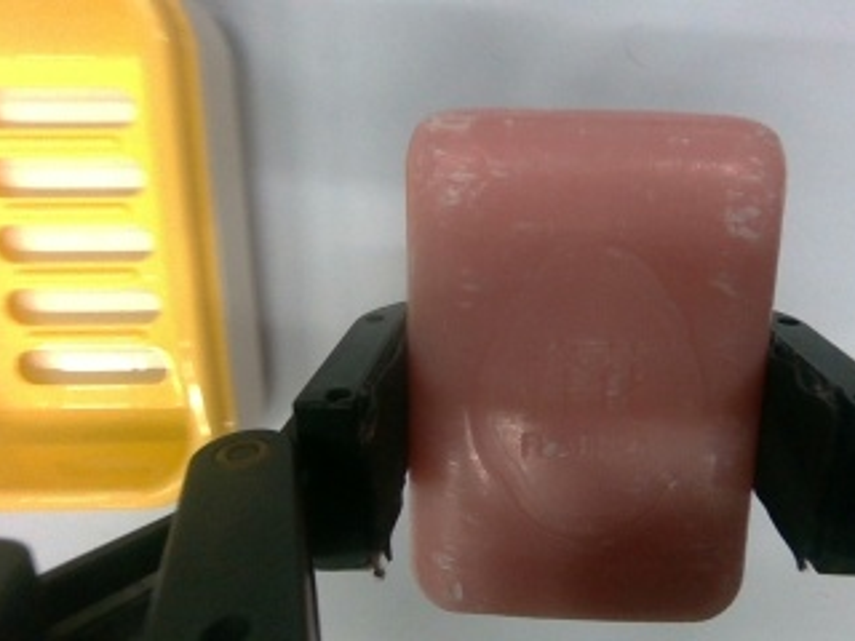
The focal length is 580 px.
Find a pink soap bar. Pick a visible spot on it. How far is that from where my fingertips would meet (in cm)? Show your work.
Where the fingertips would meet: pixel (560, 353), depth ≈ 11.2 cm
Pink soap bar: pixel (597, 217), depth ≈ 7.0 cm
Ahead = object depth − fingertip depth = 7.0 − 11.2 = -4.2 cm
Right of the fingertips ≈ 0.1 cm
Down from the fingertips ≈ -1.9 cm
Total distance = √(ahead² + right² + down²) = √((-4.2)² + 0.1² + (-1.9)²) = 4.6 cm
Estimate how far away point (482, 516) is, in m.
0.080
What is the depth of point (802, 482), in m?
0.074
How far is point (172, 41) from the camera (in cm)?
12.4
